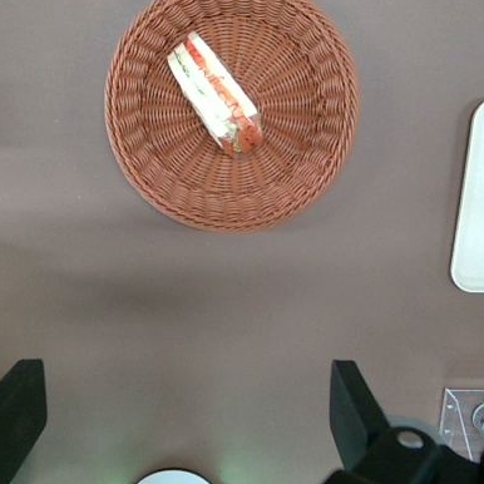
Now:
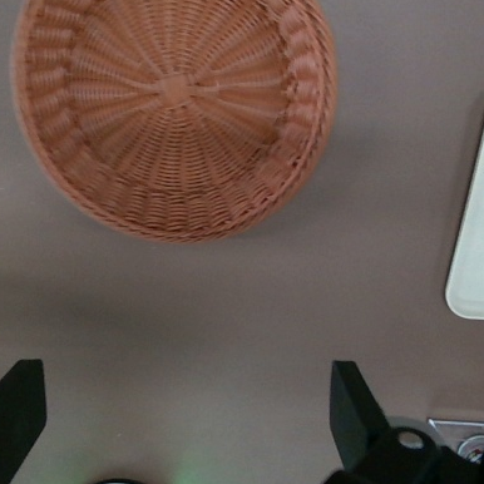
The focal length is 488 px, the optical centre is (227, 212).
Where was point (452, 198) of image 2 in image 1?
[449, 191]
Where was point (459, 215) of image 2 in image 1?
[456, 204]
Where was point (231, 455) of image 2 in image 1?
[273, 436]
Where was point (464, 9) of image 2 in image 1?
[448, 43]
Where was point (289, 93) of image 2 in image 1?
[318, 109]
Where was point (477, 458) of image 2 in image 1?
out of view
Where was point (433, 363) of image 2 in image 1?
[445, 336]
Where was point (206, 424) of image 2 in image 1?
[251, 406]
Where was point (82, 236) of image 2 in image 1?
[146, 235]
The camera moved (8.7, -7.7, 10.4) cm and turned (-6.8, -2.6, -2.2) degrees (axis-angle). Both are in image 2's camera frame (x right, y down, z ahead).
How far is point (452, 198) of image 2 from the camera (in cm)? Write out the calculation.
Match in image 1: (449, 191)
Lens distortion: small
Without the rotation = (449, 191) rotated by (6.8, 2.6, 2.2) degrees = (481, 141)
Parallax in y = 141 - 198 = -57 px
Pixels from centre = 141 - 212 = -71 px
Depth = (focal length * move down - pixels from centre * move ahead) / parallax = (488 * (-7.7) - (-71) * 10.4) / (-57) = (-3757.6 - (-738.4)) / (-57) = -3019.2 / (-57) = 53.0 cm
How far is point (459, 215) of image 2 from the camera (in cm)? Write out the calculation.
Match in image 1: (456, 204)
Lens distortion: small
Without the rotation = (456, 204) rotated by (6.8, 2.6, 2.2) degrees = (487, 154)
Parallax in y = 154 - 215 = -61 px
Pixels from centre = 154 - 212 = -58 px
Depth = (focal length * move down - pixels from centre * move ahead) / parallax = (488 * (-7.7) - (-58) * 10.4) / (-61) = (-3757.6 - (-603.2)) / (-61) = -3154.4 / (-61) = 51.7 cm
